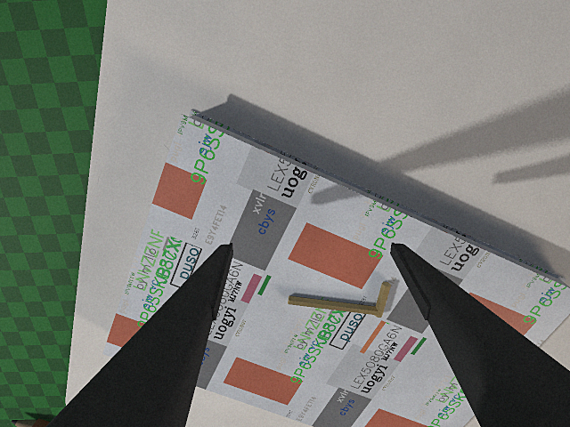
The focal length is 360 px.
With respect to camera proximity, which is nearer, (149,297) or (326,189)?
(326,189)

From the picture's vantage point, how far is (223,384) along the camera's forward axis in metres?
0.209

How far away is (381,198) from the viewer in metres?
0.178

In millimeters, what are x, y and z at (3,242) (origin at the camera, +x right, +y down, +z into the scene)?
(-154, 16, 197)

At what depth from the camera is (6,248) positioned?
199 millimetres

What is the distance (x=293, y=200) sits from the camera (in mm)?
164

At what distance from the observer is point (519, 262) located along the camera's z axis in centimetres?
18.7

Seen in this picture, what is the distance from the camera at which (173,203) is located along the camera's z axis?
0.547 feet

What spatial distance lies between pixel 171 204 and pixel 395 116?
11.1 cm

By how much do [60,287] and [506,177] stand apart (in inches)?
9.68

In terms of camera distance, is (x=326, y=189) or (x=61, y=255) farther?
(x=61, y=255)

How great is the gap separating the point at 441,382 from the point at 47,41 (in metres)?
0.262

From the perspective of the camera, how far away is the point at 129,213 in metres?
0.187

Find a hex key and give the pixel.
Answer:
(346, 306)

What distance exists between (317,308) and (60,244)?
14.3 centimetres

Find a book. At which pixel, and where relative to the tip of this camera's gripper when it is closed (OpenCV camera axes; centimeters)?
(320, 260), offset (0.7, 0.9, 3.3)

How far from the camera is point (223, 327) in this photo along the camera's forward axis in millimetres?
193

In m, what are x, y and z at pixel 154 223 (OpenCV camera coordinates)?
(-0.062, 0.005, 0.171)

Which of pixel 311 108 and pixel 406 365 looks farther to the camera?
pixel 406 365
